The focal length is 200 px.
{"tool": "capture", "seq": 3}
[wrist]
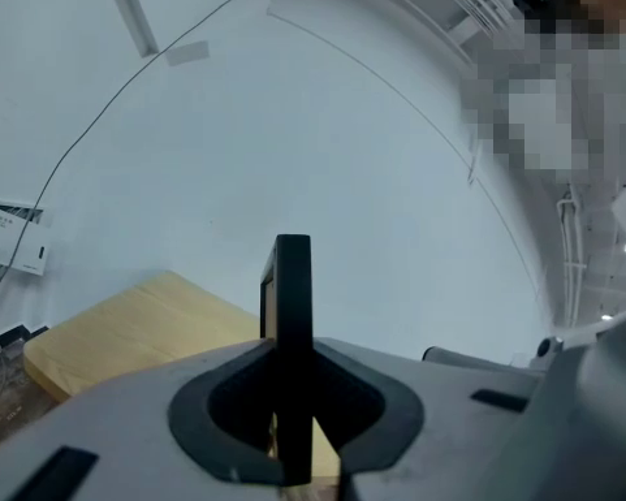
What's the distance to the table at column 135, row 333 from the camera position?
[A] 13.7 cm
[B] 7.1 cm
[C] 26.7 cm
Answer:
C
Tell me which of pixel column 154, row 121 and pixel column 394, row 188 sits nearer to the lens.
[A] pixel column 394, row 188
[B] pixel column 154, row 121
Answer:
B
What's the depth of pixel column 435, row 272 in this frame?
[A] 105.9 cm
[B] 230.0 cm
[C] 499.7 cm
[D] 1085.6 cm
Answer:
A
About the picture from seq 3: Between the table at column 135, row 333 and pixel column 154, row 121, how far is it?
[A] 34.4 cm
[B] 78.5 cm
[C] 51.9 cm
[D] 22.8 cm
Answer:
B
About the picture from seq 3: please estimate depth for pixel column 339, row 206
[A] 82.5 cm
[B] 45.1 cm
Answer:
A
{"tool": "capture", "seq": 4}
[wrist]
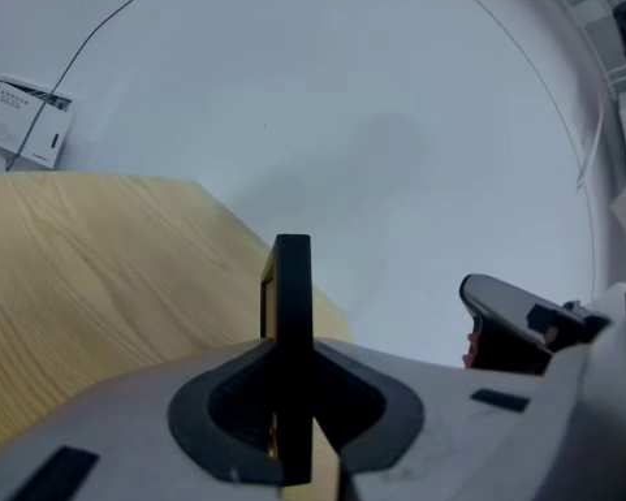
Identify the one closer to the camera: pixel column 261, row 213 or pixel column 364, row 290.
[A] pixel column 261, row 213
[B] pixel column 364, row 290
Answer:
A
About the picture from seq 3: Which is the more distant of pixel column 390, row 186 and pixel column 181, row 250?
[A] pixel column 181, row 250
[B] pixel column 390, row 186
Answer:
B
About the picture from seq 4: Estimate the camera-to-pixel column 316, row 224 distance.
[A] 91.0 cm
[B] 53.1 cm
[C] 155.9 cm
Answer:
B
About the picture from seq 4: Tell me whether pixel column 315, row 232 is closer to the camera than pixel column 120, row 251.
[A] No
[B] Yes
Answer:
A
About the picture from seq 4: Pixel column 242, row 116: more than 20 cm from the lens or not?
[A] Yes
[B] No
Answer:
A
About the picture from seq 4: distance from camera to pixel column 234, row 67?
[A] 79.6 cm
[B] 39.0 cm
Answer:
B
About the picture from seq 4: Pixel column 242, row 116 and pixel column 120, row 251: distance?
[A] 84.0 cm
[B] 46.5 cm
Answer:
B
